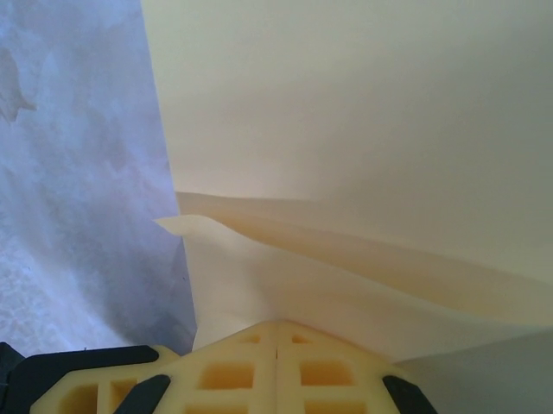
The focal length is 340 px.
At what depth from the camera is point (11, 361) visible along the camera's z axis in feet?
0.395

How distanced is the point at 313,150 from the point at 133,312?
0.390 ft

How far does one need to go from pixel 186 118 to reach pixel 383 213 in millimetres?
55

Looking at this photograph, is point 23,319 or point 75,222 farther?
point 23,319

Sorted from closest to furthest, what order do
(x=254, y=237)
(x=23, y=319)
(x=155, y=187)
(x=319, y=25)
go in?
(x=319, y=25)
(x=254, y=237)
(x=155, y=187)
(x=23, y=319)

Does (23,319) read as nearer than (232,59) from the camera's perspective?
No

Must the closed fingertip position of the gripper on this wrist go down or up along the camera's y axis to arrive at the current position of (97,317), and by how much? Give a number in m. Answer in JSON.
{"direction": "down", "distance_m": 0.020}

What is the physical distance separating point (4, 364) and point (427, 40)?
157mm

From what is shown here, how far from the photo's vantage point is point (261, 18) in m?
0.066

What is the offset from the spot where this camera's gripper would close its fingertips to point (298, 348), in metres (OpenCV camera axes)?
(0.004, -0.005, -0.019)

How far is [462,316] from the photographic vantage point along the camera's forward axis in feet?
0.200

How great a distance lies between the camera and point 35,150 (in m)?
0.149

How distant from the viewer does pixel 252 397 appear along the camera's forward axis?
5.7 cm

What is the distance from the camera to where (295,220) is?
7.6cm

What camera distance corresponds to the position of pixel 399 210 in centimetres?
6.2

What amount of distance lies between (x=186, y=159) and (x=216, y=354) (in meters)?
0.050

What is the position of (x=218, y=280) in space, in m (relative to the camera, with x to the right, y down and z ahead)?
(-0.017, 0.021, 0.100)

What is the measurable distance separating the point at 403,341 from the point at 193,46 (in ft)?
0.262

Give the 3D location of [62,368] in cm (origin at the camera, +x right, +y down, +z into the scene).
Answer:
(-6.7, 5.0, 10.6)

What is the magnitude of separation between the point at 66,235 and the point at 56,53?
0.086 m

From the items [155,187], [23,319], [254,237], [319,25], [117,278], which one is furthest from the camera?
[23,319]

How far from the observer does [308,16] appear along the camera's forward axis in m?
0.061

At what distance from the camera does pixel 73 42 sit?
0.105 m

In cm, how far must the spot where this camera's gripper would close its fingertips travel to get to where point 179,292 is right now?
4.3

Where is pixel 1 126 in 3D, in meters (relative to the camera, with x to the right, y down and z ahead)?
(-0.134, -0.041, 0.163)

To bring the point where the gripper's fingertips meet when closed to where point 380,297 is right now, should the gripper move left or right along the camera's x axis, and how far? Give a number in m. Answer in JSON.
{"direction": "right", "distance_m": 0.021}

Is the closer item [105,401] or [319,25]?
[319,25]
